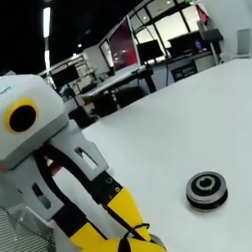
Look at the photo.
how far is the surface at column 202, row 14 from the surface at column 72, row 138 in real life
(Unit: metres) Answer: That's roughly 2.72 m.
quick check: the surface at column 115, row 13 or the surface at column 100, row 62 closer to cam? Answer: The surface at column 115, row 13 is closer.
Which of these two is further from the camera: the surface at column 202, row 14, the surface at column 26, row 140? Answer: The surface at column 202, row 14 is further.
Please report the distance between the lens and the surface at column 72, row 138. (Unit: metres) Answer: Estimated at 0.15 m.
